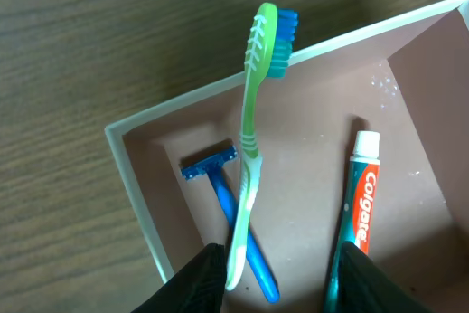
To push the toothpaste tube off the farther of the photo's left and right edges, which side of it do I poke, right or left?
=> Right
With pixel columns counted from the left edge, is the toothpaste tube's column minus the centre column positive or negative?
=> Positive
